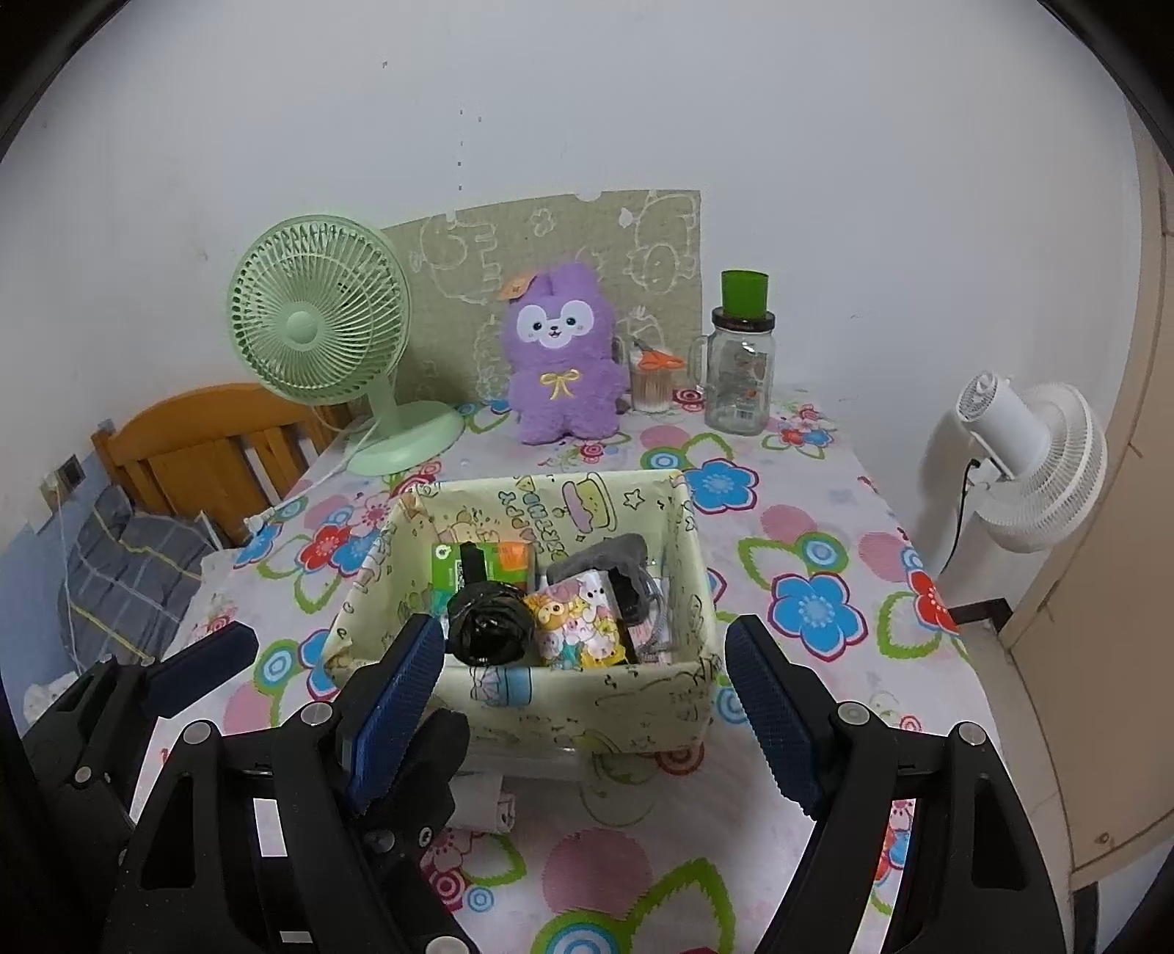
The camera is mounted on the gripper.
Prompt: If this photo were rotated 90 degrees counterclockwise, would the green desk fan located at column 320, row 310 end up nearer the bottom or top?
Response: bottom

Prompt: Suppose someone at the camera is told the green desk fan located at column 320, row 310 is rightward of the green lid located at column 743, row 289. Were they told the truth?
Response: no

